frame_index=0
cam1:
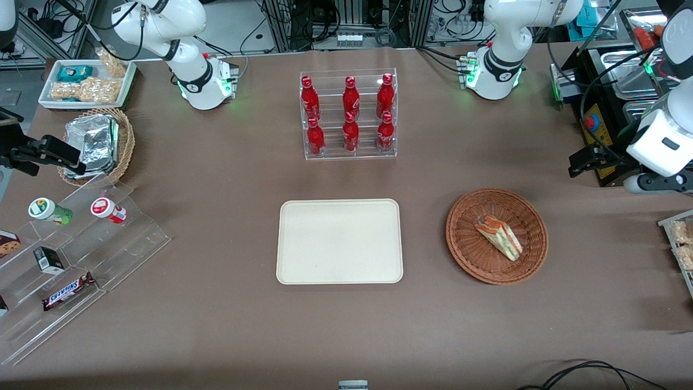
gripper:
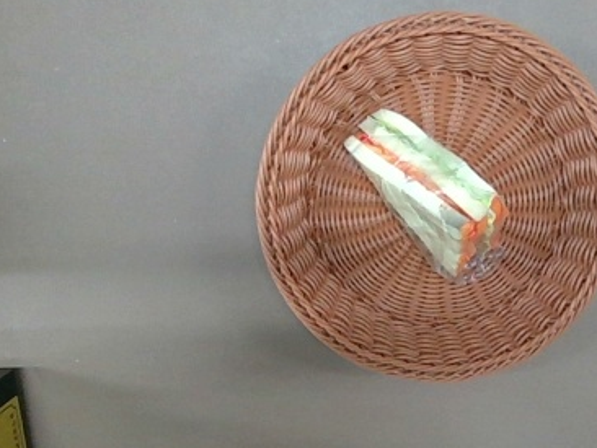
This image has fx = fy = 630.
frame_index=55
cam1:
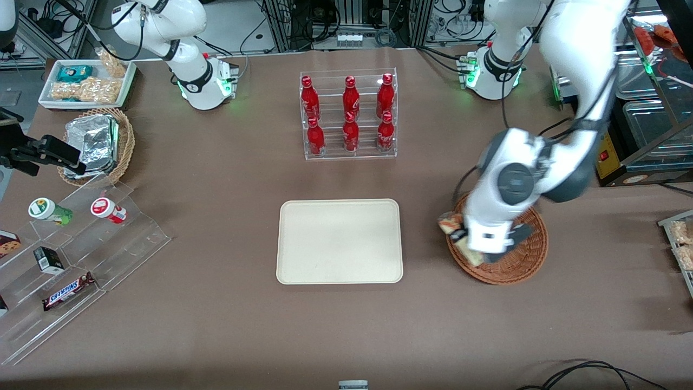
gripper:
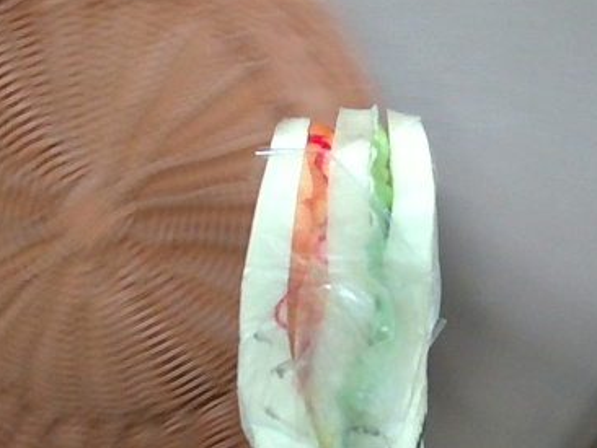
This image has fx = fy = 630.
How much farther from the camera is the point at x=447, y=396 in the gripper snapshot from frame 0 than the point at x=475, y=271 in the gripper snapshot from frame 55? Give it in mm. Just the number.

266

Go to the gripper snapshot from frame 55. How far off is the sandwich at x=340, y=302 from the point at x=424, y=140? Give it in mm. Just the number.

52

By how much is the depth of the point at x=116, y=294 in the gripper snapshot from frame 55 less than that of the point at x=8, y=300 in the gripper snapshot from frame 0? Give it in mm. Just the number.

278

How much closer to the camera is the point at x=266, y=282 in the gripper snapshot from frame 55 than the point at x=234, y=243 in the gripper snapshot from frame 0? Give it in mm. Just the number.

441

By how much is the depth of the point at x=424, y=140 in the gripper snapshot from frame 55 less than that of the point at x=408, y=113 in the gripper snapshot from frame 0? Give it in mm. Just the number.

369

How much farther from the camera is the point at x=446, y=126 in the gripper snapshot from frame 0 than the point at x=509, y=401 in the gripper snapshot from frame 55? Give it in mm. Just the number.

215

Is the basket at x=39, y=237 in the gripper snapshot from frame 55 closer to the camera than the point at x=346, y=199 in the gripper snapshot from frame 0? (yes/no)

yes

